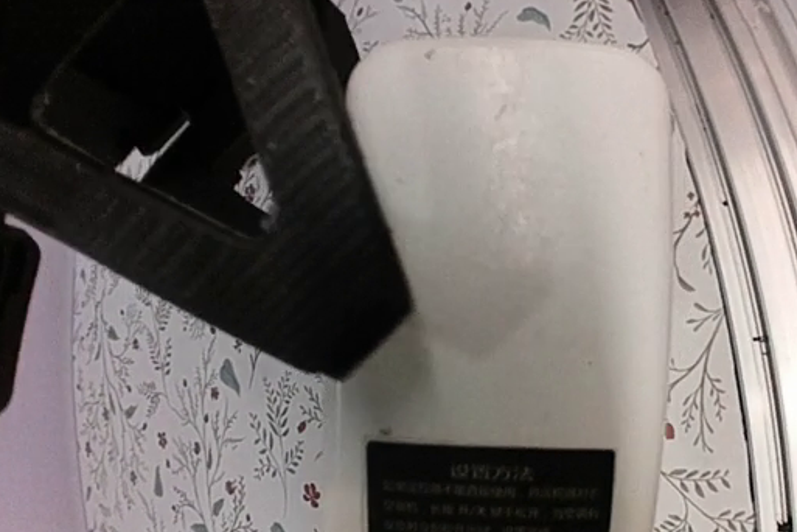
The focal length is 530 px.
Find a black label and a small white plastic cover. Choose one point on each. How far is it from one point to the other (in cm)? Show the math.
Black label: at (446, 498), depth ≈ 7.5 cm
Small white plastic cover: at (519, 154), depth ≈ 7.5 cm
Difference across the image ≈ 5.2 cm
Depth difference = 7.5 − 7.5 = 0.0 cm
Distance = √(difference across the image² + depth difference²) = √(5.2² + 0.0²) = 5.2 cm
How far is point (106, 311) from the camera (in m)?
0.50
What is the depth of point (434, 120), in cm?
7.6
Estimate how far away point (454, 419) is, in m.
0.07
